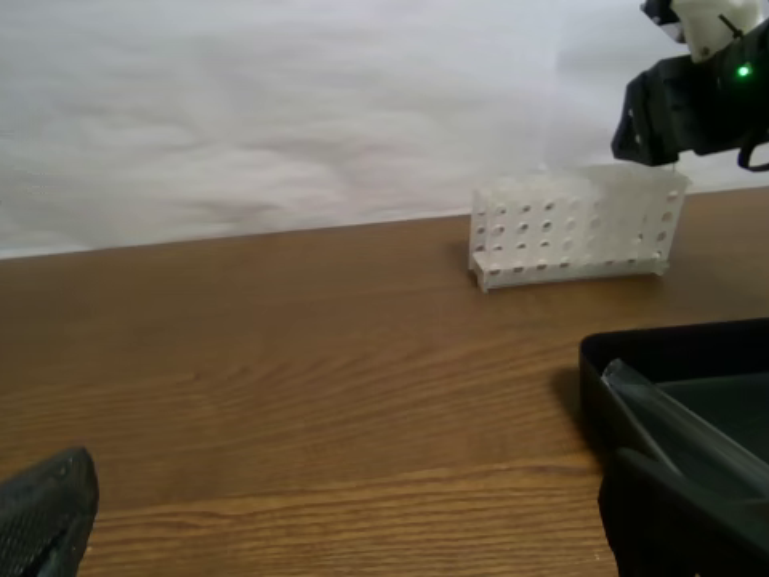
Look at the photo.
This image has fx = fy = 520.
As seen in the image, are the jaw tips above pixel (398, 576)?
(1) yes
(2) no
(1)

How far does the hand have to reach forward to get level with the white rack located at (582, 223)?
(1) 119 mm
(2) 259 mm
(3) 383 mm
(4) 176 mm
(3)

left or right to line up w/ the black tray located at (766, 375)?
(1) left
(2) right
(2)

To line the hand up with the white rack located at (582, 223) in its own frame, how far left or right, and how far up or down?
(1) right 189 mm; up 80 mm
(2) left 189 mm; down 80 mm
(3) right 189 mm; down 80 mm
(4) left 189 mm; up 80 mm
(3)

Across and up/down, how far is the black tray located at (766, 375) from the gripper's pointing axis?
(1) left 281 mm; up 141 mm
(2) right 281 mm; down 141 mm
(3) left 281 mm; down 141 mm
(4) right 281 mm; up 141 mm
(2)

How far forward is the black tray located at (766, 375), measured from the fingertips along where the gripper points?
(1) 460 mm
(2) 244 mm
(2)

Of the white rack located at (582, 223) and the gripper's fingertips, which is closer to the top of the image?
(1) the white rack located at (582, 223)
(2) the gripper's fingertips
(1)

